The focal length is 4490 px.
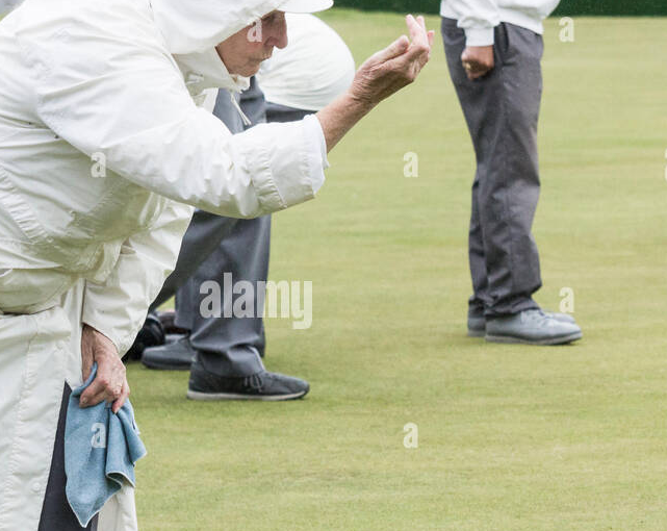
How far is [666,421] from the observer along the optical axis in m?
12.9

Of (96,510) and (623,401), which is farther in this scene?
(623,401)

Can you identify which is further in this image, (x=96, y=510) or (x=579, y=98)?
(x=579, y=98)

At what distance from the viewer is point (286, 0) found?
776 cm

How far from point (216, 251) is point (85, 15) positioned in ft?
20.0

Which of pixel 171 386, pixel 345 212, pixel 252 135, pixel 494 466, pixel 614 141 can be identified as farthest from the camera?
pixel 614 141

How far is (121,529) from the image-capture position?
335 inches

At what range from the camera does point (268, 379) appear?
13.8 meters

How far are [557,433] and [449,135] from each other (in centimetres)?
1219

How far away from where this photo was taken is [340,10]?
124ft

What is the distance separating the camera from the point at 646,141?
24112 mm

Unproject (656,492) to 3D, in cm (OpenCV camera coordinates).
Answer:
(81, 57, 1134)

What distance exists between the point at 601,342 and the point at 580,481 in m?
3.60

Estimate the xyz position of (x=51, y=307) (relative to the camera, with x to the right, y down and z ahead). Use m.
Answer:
(-0.51, 0.08, 8.16)

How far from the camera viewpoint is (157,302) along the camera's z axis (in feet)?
45.1

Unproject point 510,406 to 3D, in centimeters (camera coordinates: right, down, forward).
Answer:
(53, 42, 1341)

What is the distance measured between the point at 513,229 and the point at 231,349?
1715 mm

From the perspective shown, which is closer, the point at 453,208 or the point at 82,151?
the point at 82,151

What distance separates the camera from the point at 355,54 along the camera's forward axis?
31.1 meters

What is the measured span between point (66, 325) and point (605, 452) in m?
4.27

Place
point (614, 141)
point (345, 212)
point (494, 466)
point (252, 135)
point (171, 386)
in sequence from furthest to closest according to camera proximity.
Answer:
point (614, 141), point (345, 212), point (171, 386), point (494, 466), point (252, 135)

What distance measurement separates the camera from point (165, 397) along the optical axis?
45.8ft

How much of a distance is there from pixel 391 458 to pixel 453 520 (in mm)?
1322
